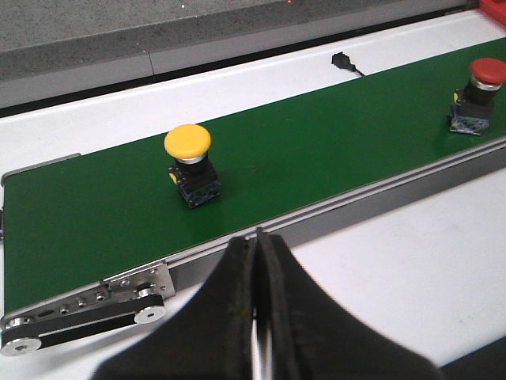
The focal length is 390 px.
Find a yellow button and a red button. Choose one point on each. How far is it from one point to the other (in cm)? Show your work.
Yellow button: pixel (188, 140), depth ~ 31.1 cm
Red button: pixel (489, 70), depth ~ 38.0 cm
Difference across the image ~ 29.0 cm
Depth difference = 38.0 - 31.1 = 6.9 cm
Straight-line distance = sqrt(difference across the image**2 + depth difference**2) = sqrt(29.0**2 + 6.9**2) = 29.8 cm
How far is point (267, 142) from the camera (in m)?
0.42
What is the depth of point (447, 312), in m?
0.37
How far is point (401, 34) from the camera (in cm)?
67.5
